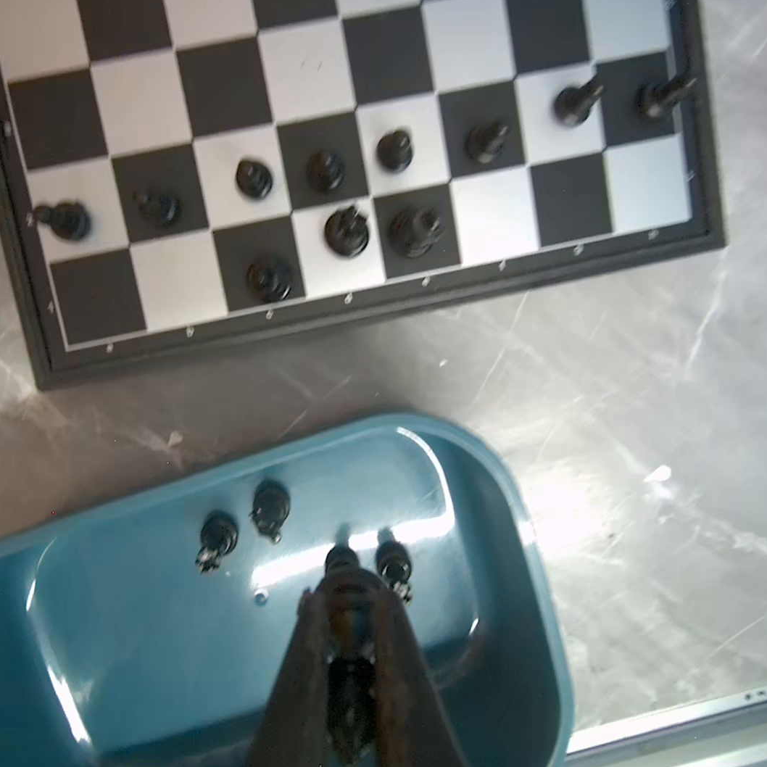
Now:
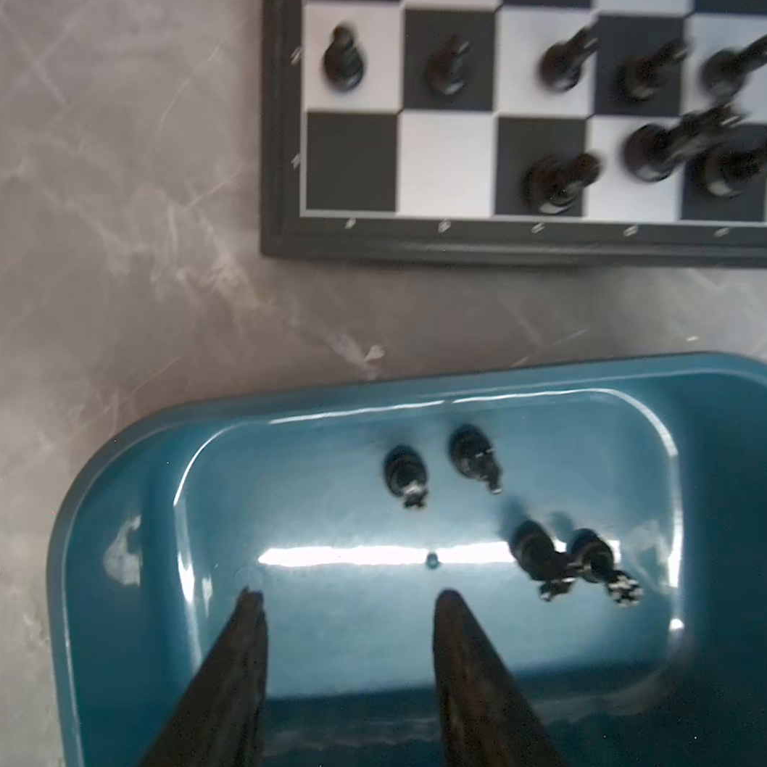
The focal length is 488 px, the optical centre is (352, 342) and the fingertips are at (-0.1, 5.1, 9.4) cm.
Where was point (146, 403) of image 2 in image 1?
out of view
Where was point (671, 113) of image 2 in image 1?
[360, 193]
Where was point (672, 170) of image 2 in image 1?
[370, 240]
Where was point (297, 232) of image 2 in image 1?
[64, 367]
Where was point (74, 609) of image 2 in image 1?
out of view
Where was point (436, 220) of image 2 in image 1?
[181, 328]
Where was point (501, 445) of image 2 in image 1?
[297, 491]
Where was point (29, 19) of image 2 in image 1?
out of view
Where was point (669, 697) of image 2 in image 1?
[484, 662]
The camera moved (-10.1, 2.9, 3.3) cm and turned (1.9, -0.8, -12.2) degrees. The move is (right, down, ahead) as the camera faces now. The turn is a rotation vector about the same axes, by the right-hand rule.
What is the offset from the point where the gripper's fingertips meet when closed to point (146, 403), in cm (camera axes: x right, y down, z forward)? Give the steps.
Same point in image 1: out of view, so can't triangulate
Depth by eye: about 20.5 cm
Right of the camera: about -8.6 cm
Down from the camera: about 2.4 cm
Offset = (right, down, depth) - fingertips = (-8.6, 2.4, 20.5) - (-0.1, 5.1, 9.4) = (-8.5, -2.7, 11.1) cm
Between the fingers? no
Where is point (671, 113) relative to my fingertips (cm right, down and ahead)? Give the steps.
Same point in image 1: (360, 193)
Lens distortion: small
With the camera's turn undone = (360, 193) rotated by (-1.9, 0.8, 12.2) degrees = (396, 216)
Parallax in x = 396 - 671 = -275 px
Pixels from centre = 396 - 352 = 44 px
Depth = (focal length * move right - pixels from centre * move ahead) / parallax = (488 * (-10.1) - 44 * 3.3) / (-275) = (-4928.8 - 145.2) / (-275) = -5074 / (-275) = 18.5 cm
Right of the camera: about 12.1 cm
Down from the camera: about -8.1 cm
Offset = (right, down, depth) - fingertips = (12.1, -8.1, 18.5) - (-0.1, 5.1, 9.4) = (12.2, -13.2, 9.1) cm
Between the fingers? no
